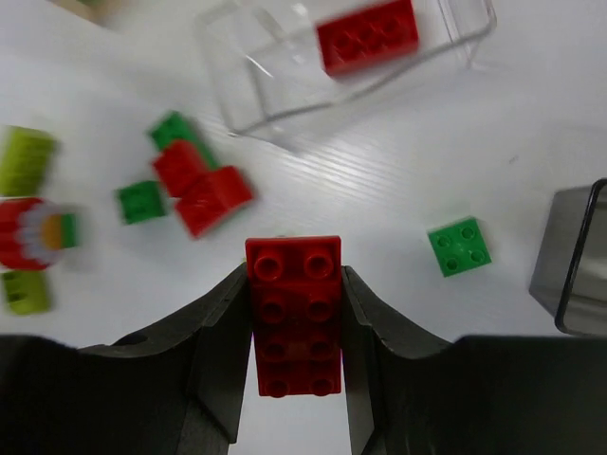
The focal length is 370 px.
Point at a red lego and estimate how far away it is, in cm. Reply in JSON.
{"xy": [377, 33], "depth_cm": 23.9}
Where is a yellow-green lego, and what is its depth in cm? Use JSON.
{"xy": [28, 147], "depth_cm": 32.8}
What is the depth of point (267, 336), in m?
0.129
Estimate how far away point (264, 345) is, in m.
0.128
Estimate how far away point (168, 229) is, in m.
0.324
